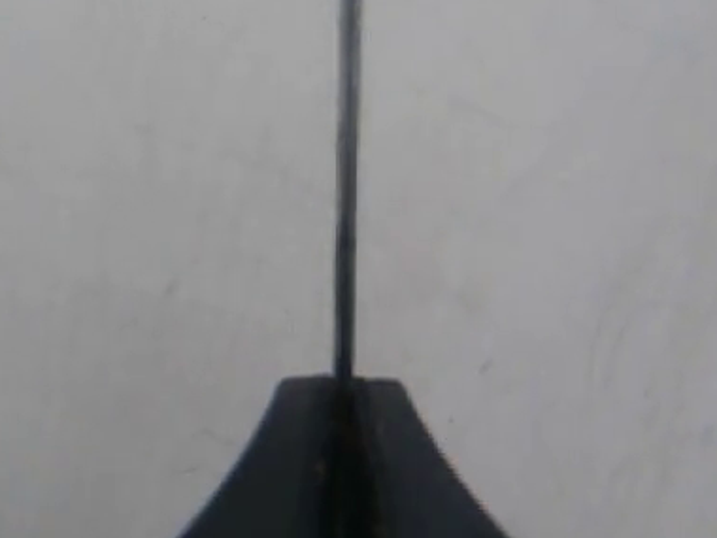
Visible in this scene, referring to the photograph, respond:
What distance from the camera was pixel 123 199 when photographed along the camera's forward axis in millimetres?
221

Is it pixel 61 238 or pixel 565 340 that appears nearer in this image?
pixel 61 238

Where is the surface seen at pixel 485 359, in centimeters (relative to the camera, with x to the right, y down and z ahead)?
(3.3, 2.3, 24.2)

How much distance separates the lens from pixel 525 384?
24.5 centimetres

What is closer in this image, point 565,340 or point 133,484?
point 133,484

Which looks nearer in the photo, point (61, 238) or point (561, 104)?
point (61, 238)

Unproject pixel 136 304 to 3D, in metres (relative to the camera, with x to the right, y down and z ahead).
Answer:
(-0.053, 0.009, 0.223)

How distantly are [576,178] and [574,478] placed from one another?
0.078m

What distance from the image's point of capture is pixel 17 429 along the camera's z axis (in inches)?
8.58

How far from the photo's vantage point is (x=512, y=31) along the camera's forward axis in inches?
9.48

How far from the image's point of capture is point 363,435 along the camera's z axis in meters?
0.100

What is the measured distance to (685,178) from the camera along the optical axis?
25.3cm

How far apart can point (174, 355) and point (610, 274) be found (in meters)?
0.115

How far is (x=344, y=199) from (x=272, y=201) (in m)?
0.018

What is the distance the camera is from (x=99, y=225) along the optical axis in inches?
8.67

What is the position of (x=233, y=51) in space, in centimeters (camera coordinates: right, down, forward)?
(-3.1, -5.4, 22.6)

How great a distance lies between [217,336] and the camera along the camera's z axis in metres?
0.227

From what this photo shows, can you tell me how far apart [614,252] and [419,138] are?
61 mm

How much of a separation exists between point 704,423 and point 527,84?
0.103 m

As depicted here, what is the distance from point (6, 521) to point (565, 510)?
0.452 ft

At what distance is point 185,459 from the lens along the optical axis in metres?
0.227
